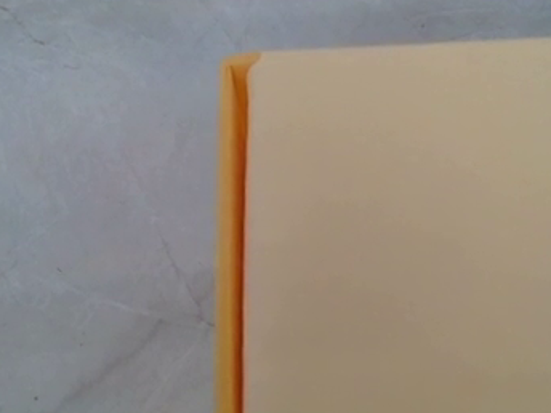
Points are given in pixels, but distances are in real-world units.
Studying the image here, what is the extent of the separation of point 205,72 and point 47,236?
0.205 feet

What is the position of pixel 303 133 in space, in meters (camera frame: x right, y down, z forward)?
(0.003, -0.007, 0.063)

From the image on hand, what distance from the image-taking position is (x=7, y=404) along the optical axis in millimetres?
147

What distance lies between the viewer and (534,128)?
0.205ft

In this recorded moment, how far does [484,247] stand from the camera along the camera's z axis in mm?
59

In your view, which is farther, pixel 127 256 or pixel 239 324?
pixel 127 256

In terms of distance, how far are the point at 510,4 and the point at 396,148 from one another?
141 mm

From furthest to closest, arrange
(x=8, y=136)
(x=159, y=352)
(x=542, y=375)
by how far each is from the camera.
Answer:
(x=8, y=136), (x=159, y=352), (x=542, y=375)

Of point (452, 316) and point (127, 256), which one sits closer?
point (452, 316)

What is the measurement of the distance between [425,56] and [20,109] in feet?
0.47

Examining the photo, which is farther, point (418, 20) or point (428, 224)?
point (418, 20)

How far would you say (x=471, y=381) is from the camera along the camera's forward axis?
0.06m

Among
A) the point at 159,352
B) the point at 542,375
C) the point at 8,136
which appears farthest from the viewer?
the point at 8,136

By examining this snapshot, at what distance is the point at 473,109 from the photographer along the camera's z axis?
6.3 centimetres

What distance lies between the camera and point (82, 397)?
0.15m

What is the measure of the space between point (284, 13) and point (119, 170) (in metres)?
0.07

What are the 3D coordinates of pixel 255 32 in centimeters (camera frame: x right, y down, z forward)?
(-0.6, -5.0, 18.3)

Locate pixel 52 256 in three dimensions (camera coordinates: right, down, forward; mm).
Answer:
(-58, 13, 161)

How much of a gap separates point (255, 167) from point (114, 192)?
112 millimetres

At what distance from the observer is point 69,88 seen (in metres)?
0.18

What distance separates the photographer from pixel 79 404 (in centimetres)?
14.6

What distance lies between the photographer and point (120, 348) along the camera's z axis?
151 millimetres
